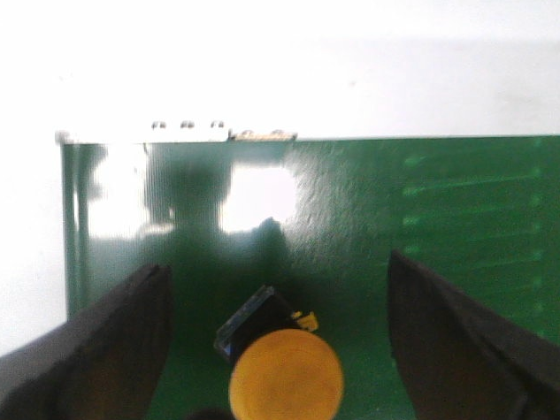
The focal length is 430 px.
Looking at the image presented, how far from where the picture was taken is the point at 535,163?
24.7 centimetres

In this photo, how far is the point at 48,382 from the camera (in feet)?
0.22

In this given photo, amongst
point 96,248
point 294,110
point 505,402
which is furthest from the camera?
point 294,110

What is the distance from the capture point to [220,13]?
23.4 centimetres

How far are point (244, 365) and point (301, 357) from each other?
18 mm

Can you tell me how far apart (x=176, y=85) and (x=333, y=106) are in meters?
0.08

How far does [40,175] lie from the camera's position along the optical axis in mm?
209

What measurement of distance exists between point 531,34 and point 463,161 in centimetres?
9.9

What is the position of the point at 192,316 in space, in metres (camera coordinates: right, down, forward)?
(-0.043, 0.052, 0.217)

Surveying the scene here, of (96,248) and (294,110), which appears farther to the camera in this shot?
(294,110)

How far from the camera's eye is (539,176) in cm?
24.8

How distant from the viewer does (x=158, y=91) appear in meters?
0.22

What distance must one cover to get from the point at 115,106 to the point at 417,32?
18.0 cm

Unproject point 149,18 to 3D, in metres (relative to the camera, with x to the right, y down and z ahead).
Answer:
(-0.069, -0.102, 0.227)

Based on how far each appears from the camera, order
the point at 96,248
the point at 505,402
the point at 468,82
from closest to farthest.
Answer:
the point at 505,402 < the point at 96,248 < the point at 468,82

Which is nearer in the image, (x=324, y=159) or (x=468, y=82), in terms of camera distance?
(x=324, y=159)

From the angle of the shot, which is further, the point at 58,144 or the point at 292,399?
the point at 58,144

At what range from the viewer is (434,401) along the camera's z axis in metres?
0.10

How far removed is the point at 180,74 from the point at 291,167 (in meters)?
0.07

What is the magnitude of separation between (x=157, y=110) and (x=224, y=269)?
3.44 inches

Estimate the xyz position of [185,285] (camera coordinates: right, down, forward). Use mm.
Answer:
(-47, 37, 216)

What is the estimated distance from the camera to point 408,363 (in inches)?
4.39

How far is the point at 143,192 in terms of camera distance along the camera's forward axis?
21.0 centimetres
